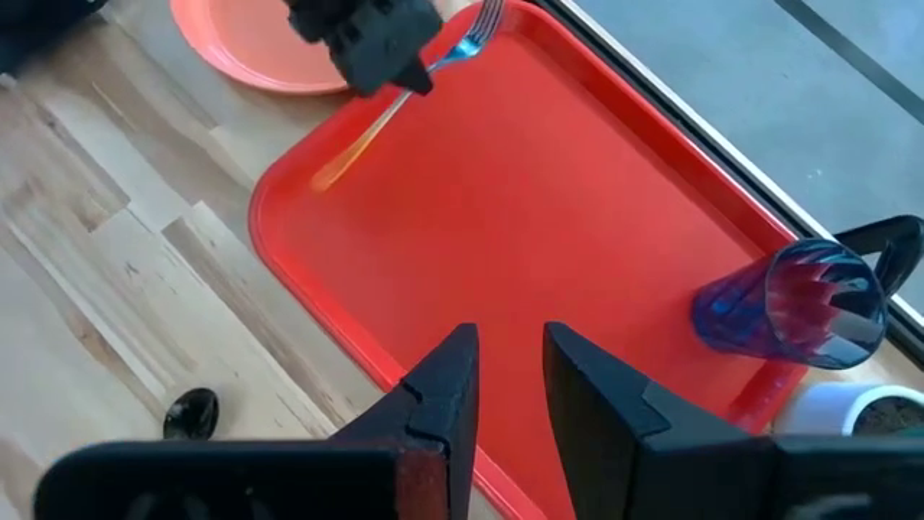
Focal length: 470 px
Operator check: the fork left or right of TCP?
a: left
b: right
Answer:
a: left
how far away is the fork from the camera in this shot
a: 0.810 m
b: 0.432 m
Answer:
b: 0.432 m
